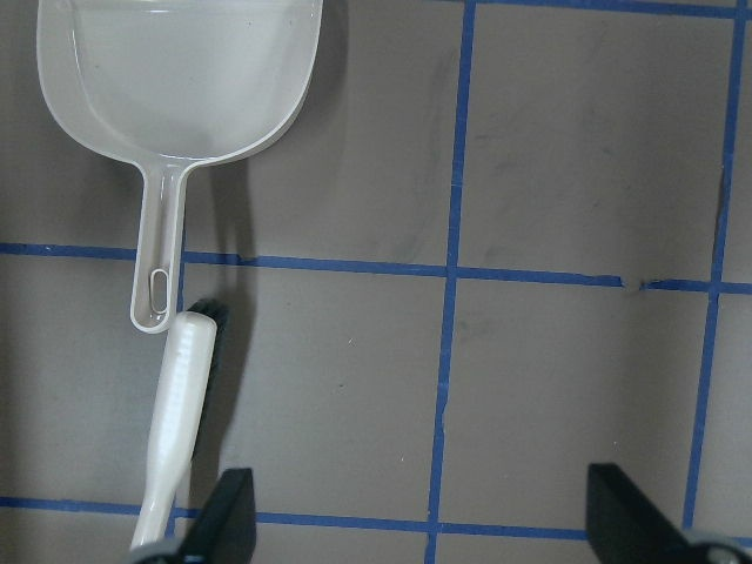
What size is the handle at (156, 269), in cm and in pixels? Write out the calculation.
Actual span ≈ 13.0 cm
Opposite edges: (151, 333), (165, 164)
Span in pixels = √((165 − 151)² + (333 − 164)²) = 170 px
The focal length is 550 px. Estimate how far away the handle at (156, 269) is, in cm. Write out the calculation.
Depth = focal length × actual span ÷ span in pixels = 550 × 13.0 ÷ 170 = 42.1 cm
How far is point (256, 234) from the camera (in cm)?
48.5
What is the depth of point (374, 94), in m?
0.475
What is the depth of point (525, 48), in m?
0.471
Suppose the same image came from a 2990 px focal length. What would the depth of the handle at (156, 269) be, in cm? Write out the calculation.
Depth = focal length × actual span ÷ span in pixels = 2990 × 13.0 ÷ 170 = 228.6 cm
